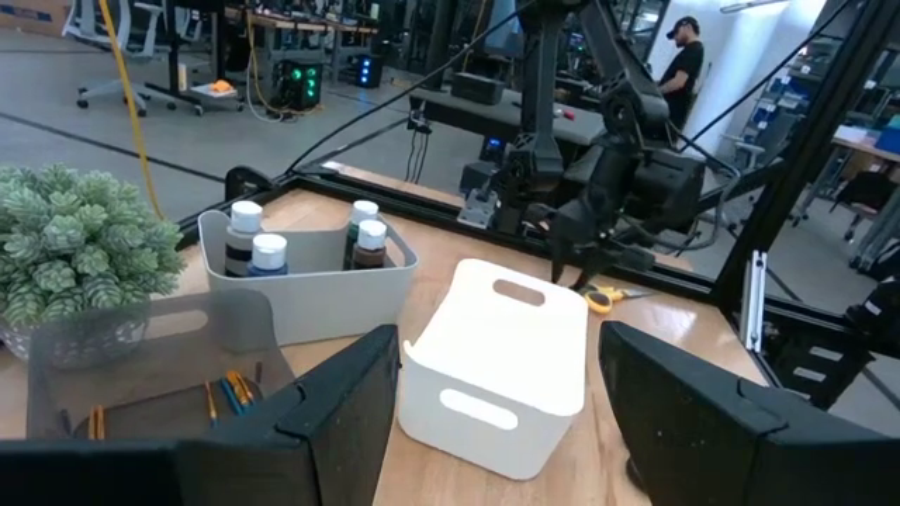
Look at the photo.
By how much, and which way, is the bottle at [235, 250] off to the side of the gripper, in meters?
0.220 left
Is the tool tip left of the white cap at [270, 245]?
No.
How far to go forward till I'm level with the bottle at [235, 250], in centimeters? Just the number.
31.3
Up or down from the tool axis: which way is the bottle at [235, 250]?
down
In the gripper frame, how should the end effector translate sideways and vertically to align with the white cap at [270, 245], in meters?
0.165 left, 0.065 down
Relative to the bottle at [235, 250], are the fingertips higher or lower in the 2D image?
Lower.
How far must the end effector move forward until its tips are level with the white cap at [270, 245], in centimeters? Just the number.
26.6
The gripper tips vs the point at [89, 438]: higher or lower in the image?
Higher.
